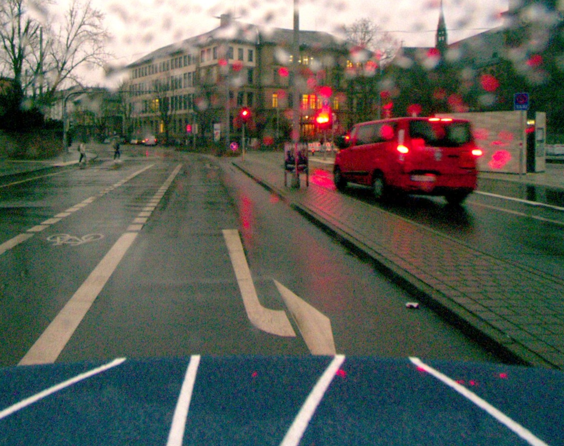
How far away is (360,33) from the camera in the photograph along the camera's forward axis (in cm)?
6479

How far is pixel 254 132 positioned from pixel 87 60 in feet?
153

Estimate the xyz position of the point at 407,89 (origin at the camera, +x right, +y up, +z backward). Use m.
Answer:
(18.10, 19.96, -65.84)

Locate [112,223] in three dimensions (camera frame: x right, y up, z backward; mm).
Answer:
(-3464, -47, -8379)

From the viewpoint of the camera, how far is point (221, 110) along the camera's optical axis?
7439 centimetres

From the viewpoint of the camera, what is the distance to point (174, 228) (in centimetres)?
802

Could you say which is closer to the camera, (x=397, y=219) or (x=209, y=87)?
(x=397, y=219)

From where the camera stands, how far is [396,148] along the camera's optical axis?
32.7 feet

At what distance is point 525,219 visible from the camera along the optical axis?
20941 mm

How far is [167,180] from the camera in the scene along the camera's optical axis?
54.4 feet

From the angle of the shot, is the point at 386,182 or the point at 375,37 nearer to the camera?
the point at 386,182

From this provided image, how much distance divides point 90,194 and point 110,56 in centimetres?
2472

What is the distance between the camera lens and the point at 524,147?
1726cm

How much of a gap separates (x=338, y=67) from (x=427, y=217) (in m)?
67.1

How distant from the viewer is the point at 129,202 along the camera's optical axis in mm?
10944

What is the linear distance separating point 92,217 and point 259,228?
386 centimetres

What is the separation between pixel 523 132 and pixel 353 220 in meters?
15.5

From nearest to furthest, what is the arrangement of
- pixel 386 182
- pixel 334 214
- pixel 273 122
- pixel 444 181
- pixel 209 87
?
pixel 334 214 < pixel 444 181 < pixel 386 182 < pixel 209 87 < pixel 273 122

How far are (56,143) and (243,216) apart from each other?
33.9 meters

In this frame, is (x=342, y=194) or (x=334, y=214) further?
(x=342, y=194)

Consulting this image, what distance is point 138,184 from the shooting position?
15460 mm

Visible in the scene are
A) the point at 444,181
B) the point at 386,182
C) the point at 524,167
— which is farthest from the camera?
the point at 524,167

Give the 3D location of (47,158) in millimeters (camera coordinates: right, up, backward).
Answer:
(-19413, 5052, -32106)
